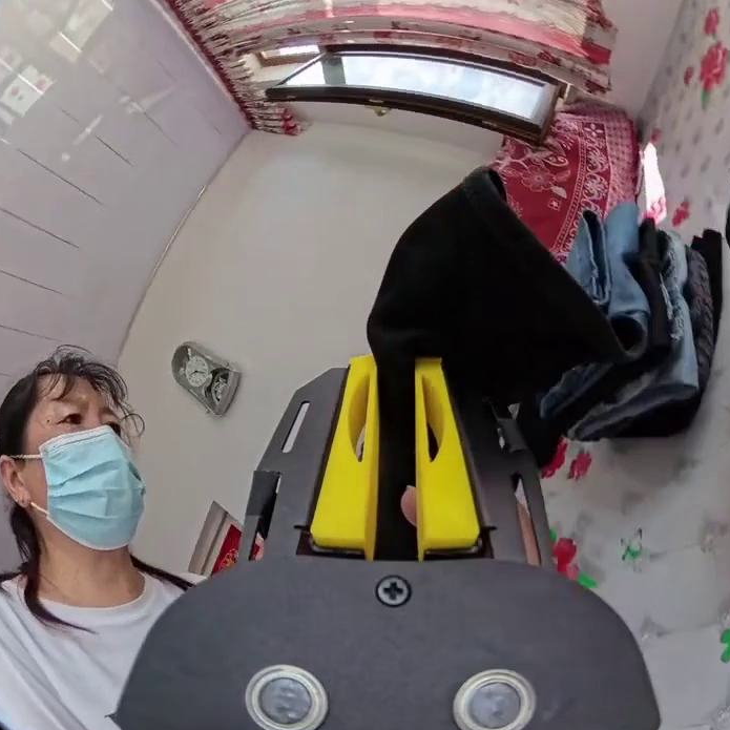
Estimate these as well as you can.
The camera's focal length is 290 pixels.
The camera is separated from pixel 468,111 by 40.9 inches.
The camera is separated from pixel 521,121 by 37.6 inches.
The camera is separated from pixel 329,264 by 72.8 inches.
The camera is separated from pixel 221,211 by 84.6 inches.
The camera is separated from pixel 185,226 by 87.0 inches.
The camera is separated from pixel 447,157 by 69.2 inches.
